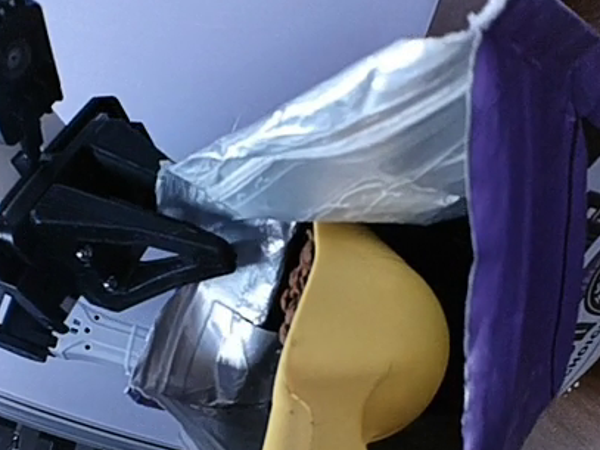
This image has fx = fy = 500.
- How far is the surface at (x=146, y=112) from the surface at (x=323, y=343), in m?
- About 0.644 metres.
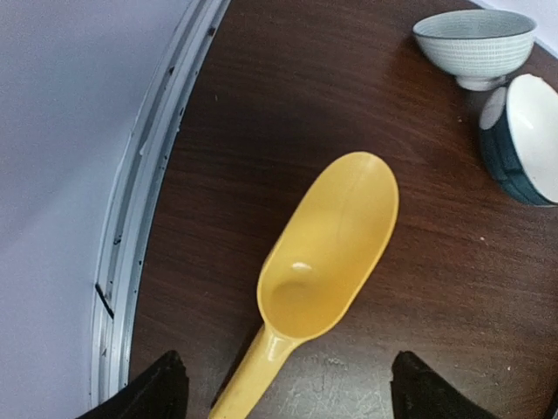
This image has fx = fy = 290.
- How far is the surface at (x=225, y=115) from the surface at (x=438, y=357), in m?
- About 0.277 metres.
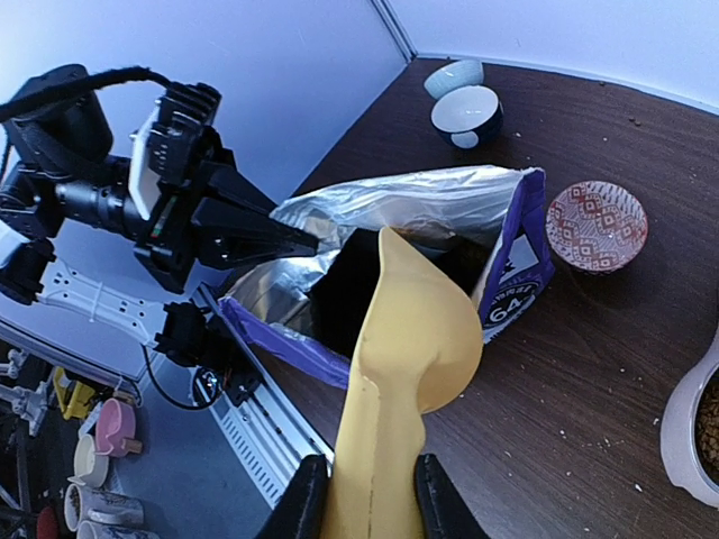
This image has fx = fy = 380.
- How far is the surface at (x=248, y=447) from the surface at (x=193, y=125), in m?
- About 0.496 metres.
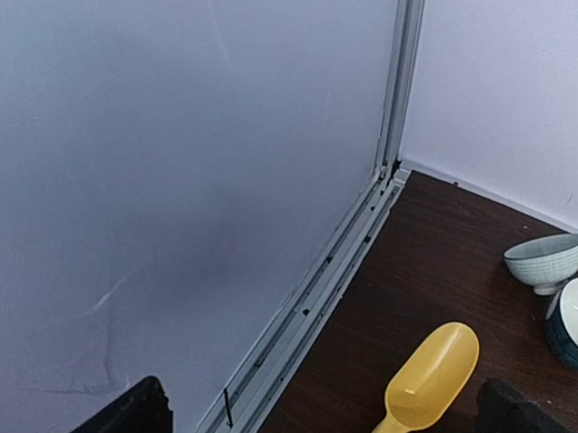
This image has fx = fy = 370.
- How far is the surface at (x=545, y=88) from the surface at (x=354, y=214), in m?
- About 0.326 metres.
